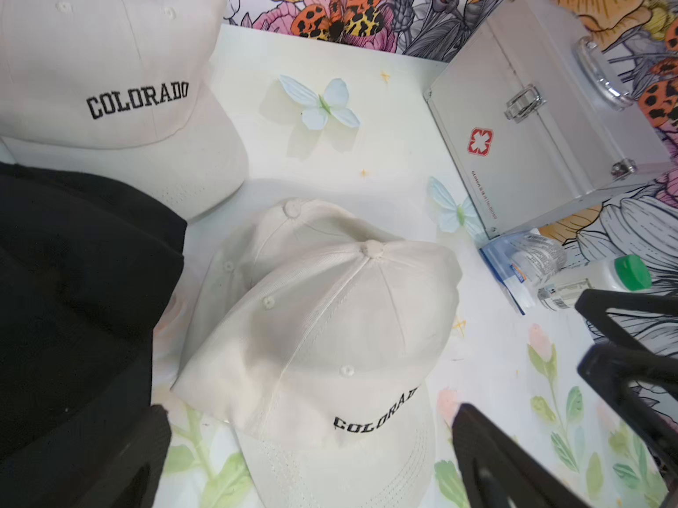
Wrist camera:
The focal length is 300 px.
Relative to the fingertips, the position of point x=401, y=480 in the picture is lower.
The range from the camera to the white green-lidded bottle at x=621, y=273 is 35.1 centimetres.
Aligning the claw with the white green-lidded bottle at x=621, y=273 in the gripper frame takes 36.4 centimetres to the right and 8.9 centimetres down.
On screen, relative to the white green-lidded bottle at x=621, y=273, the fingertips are lower.
